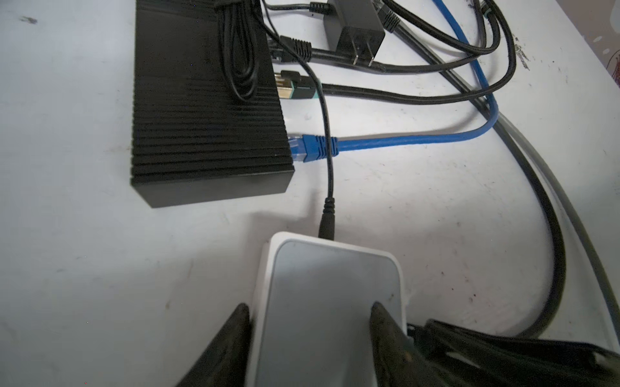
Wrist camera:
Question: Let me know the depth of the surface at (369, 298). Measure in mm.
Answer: It's about 100 millimetres away.

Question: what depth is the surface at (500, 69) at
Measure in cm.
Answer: I'd say 27.3 centimetres.

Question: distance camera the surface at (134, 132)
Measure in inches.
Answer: Its depth is about 3.4 inches.

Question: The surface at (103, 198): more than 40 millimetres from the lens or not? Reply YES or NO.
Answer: YES

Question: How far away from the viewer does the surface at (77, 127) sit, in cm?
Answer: I'd estimate 10.6 centimetres.

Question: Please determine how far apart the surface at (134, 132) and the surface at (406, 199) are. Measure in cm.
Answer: ~15.8 centimetres

